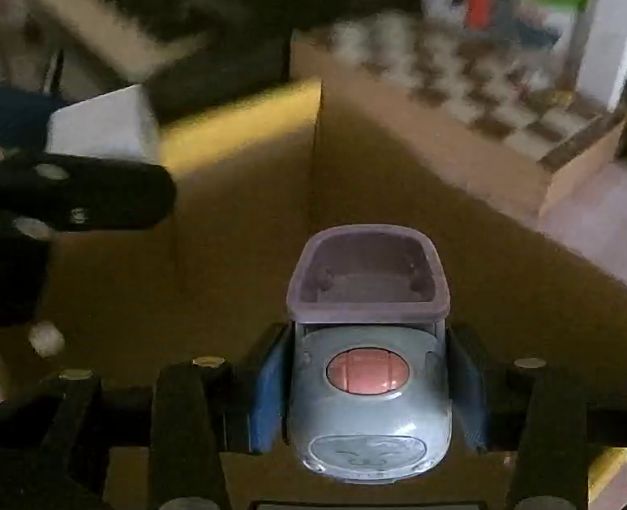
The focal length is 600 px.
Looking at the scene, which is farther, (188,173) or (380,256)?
(188,173)

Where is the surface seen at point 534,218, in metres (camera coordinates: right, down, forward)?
(0.159, -0.024, 0.417)

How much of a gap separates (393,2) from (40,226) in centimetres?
58.2

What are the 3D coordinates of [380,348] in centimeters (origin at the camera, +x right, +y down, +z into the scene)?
(1.3, 1.8, 11.6)

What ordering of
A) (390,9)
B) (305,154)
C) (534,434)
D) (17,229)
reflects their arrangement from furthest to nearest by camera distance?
(390,9), (305,154), (17,229), (534,434)

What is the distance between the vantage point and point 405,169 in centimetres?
28.6

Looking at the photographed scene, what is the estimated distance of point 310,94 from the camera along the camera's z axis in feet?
1.02

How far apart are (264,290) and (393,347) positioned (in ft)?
0.82

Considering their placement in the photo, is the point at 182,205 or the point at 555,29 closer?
the point at 182,205

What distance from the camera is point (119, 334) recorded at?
32.3 cm

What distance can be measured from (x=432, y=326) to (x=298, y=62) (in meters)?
0.47

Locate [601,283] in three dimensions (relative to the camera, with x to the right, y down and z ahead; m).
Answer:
(0.112, 0.013, 0.218)

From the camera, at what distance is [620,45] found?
440 millimetres

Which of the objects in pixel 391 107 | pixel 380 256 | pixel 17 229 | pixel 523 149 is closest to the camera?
pixel 17 229

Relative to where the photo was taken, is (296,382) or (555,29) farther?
(555,29)

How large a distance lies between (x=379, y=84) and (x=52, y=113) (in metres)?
0.35

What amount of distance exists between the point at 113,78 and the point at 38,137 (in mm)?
422

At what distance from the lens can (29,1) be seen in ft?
2.41

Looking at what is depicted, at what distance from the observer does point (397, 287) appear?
5.13 inches

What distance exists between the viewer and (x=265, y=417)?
106 mm

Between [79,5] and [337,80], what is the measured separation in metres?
0.38

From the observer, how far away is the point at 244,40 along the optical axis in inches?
21.79

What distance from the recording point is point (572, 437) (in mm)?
72
